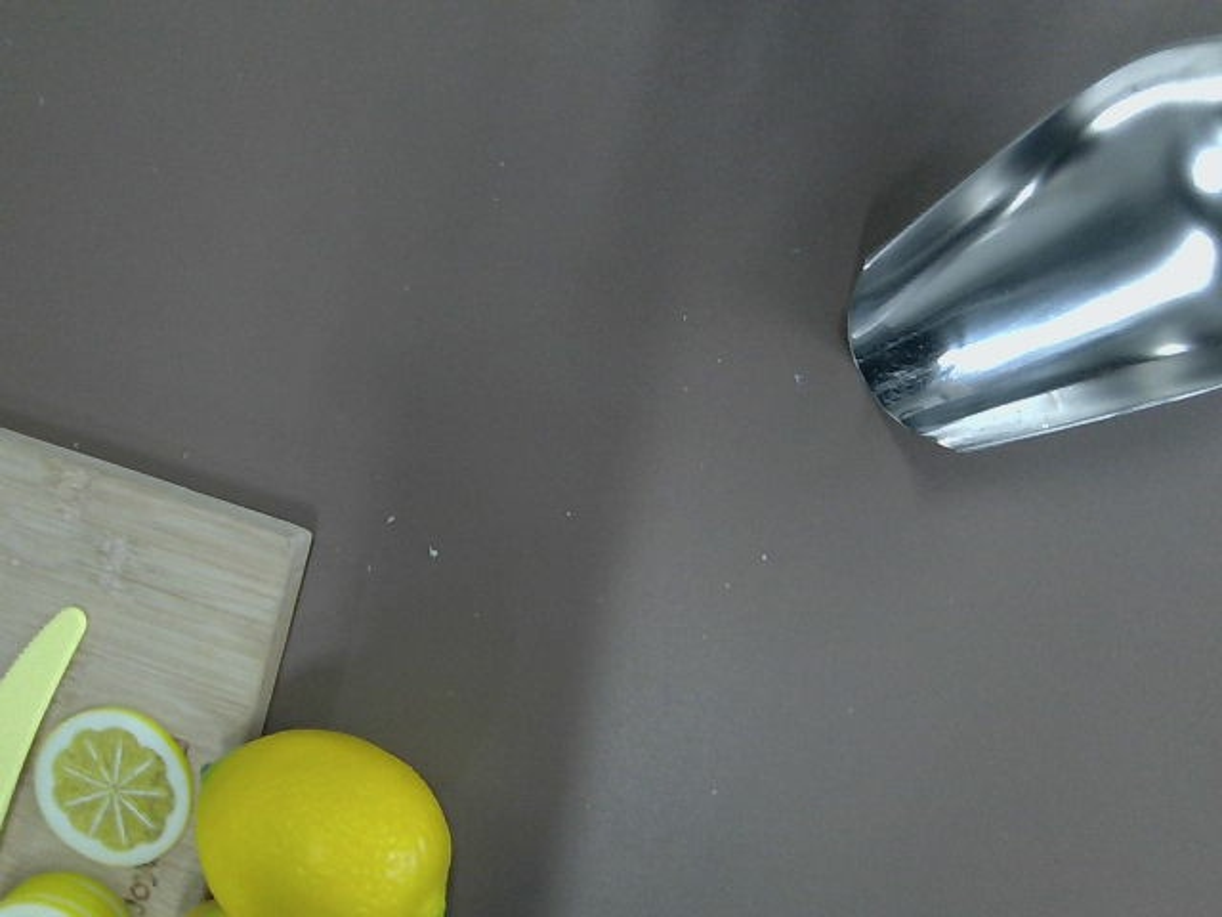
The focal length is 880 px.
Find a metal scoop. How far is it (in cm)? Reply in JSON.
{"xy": [1051, 297], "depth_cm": 27.6}
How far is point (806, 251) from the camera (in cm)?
30.0
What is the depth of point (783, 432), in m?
0.306
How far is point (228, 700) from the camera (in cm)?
31.5
